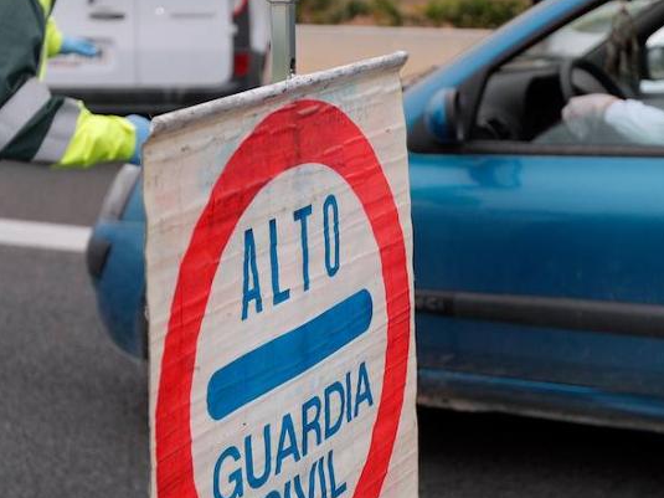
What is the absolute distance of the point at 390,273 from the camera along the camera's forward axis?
7.15 ft

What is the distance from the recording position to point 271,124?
1.86 m

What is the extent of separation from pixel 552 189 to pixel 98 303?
4.71 ft

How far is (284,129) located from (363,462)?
0.54 meters

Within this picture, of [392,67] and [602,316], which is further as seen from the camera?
[602,316]

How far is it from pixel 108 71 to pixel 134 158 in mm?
6197

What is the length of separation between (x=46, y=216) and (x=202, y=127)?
591 cm

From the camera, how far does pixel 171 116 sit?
1.63 m

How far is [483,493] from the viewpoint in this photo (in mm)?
3869

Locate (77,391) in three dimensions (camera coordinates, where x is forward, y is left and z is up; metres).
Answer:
(4.78, 0.81, -0.45)

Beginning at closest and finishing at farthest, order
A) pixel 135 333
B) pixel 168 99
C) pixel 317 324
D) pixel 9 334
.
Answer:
1. pixel 317 324
2. pixel 135 333
3. pixel 9 334
4. pixel 168 99

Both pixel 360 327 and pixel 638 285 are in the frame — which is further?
pixel 638 285

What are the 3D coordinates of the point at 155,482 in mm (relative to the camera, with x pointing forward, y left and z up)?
(1700, 199, -264)

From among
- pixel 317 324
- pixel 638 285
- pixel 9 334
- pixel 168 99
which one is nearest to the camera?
pixel 317 324

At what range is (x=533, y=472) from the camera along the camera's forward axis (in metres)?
3.99

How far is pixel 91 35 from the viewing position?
30.0ft

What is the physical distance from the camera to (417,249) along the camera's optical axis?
3.83 m

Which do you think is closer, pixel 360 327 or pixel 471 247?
pixel 360 327

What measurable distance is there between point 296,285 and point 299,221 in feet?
0.27

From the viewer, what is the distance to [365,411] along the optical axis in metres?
2.15

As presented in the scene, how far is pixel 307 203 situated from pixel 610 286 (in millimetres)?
1775

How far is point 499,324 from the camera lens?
374 cm

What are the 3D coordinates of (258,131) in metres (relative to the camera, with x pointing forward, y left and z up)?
(1.84, 0.09, 0.15)
